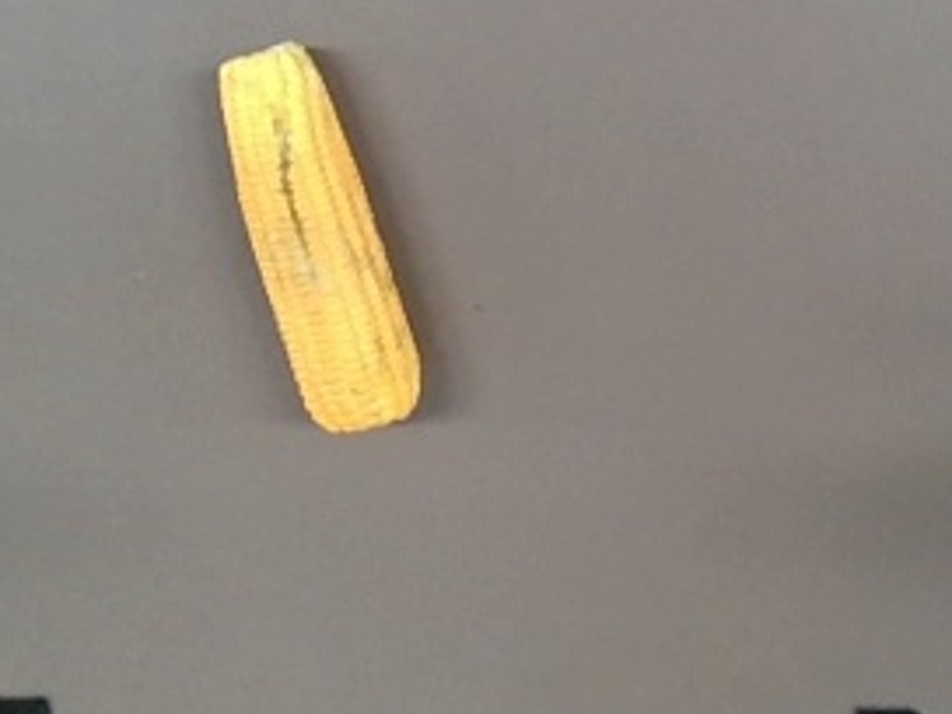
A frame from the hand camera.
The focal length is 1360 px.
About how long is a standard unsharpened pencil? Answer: A standard unsharpened pencil is about 19 centimetres long.
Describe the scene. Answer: A single yellow ear of corn without its husk lies on a plain grey-brown surface, left of centre and tilted slightly. It has a dark line running between some of its kernels. Small dark shapes poke in at the two bottom corners of the view.
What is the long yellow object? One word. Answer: Corn
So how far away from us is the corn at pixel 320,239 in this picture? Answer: Approx. 20.3 in
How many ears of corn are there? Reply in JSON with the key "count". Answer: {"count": 1}
